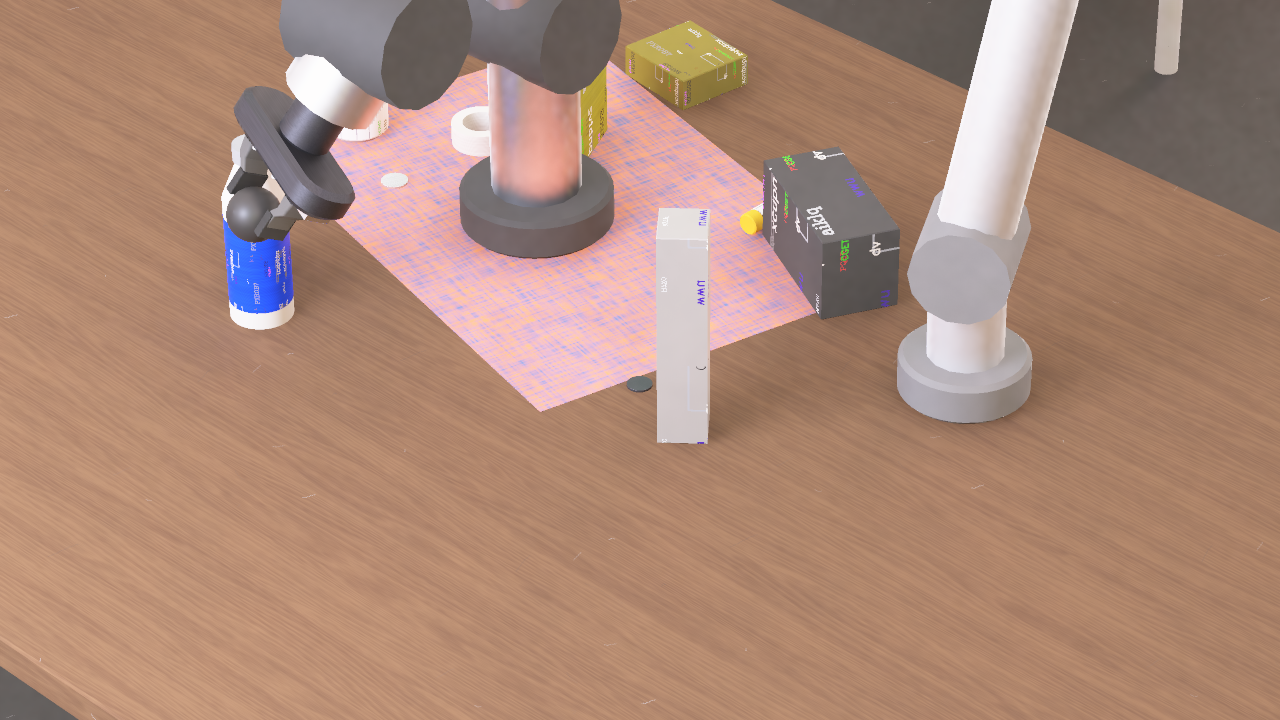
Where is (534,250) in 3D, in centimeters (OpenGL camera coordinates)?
(-8.6, 8.9, -336.6)

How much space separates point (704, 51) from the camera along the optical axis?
3.594 metres

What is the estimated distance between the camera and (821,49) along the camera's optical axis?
3655 millimetres

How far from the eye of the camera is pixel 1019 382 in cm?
317.3

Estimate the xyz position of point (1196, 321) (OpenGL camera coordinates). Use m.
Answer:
(0.442, 0.031, -3.292)

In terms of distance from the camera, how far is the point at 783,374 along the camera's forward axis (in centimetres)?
323.5

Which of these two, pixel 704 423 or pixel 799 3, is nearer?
pixel 704 423

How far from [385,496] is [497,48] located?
40.2cm

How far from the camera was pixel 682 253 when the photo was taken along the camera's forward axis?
306.1 cm

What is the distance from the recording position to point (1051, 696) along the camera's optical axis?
290.1 centimetres

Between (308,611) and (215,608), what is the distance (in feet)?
0.222

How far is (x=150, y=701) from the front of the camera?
290.4 cm

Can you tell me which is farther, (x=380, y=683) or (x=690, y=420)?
(x=690, y=420)

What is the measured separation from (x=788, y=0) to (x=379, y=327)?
1.888 metres

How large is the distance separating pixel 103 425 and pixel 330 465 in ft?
0.610

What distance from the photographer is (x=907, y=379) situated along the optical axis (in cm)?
318.2

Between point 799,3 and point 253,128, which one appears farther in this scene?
point 799,3

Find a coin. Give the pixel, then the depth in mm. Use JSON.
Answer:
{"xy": [394, 180], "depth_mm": 3473}
